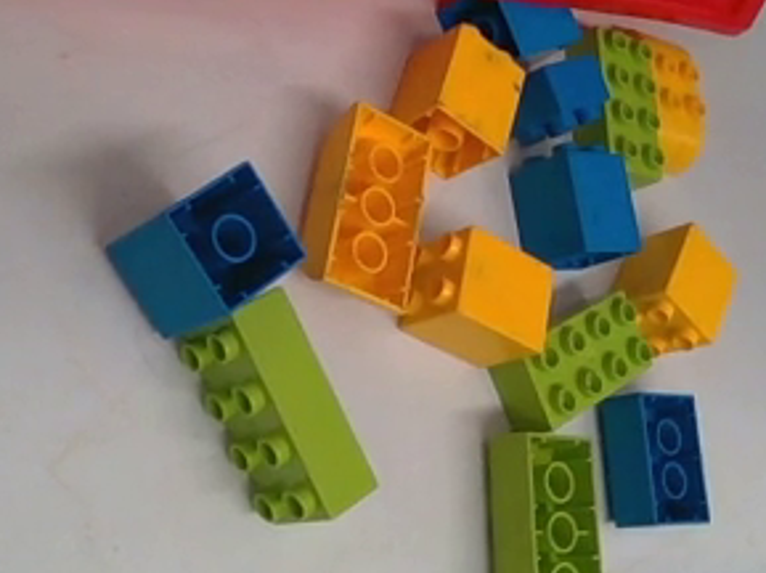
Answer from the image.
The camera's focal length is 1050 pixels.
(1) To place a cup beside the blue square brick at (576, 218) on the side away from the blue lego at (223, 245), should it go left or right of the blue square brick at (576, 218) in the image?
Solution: right
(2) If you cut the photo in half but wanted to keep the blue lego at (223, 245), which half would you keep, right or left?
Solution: left
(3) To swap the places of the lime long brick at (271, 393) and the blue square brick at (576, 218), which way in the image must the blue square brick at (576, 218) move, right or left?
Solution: left
